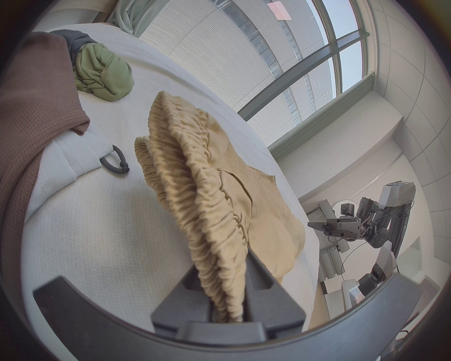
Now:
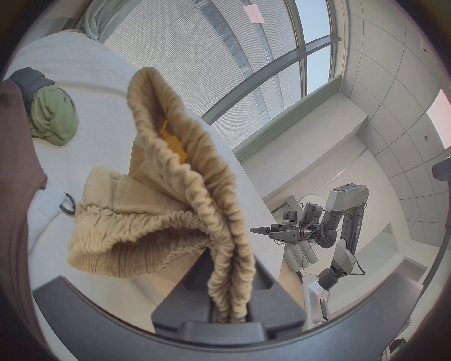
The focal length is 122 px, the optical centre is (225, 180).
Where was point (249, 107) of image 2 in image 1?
[281, 107]
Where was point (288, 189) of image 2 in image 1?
[322, 192]
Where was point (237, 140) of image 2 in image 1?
[268, 141]
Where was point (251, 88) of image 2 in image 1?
[283, 87]
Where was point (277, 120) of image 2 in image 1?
[310, 120]
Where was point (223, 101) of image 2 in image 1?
[255, 101]
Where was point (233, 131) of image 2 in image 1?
[265, 131]
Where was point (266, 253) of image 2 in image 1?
[308, 255]
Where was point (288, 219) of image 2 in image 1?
[346, 213]
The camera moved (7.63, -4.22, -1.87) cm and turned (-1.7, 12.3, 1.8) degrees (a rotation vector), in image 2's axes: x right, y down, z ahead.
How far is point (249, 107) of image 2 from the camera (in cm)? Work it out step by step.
Match in image 1: (281, 107)
Lens distortion: too large to triangulate
Estimated depth ≈ 150.0 cm
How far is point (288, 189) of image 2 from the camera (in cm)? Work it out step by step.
Match in image 1: (322, 192)
Lens distortion: too large to triangulate
Estimated depth ≈ 242.7 cm
